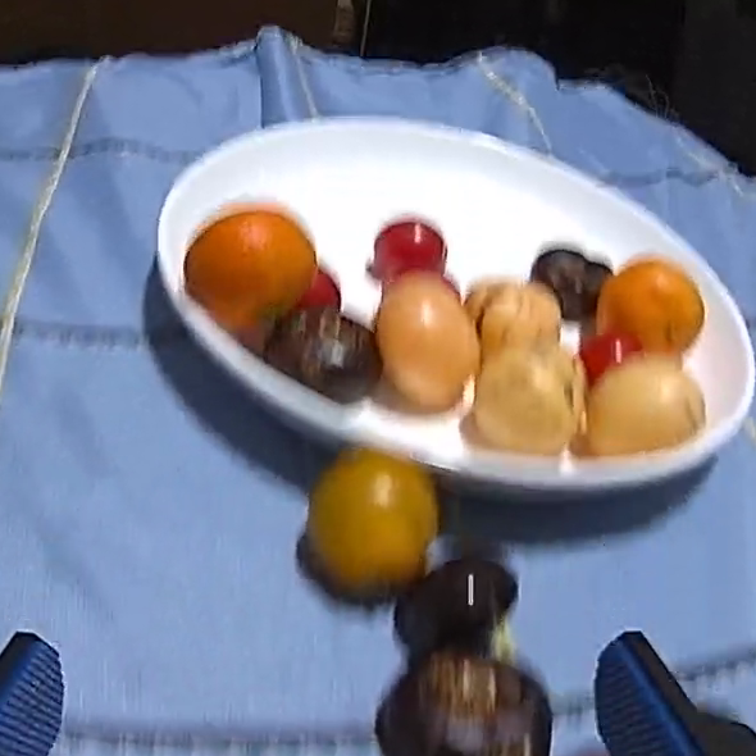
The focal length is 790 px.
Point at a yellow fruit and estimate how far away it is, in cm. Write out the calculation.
Position in the image: (370, 522)
Opposite edges: (307, 517), (436, 536)
Size in pixels = √((436 - 307)² + (536 - 517)²) = 130 px
Physical size ≈ 3.7 cm
Depth = focal length · physical size / size in pixels = 790 · 3.7 / 130 = 22.5 cm
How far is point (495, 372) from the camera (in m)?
0.260
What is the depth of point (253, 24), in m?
1.134
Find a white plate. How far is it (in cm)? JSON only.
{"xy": [591, 197], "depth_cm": 39.4}
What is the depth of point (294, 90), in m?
0.481
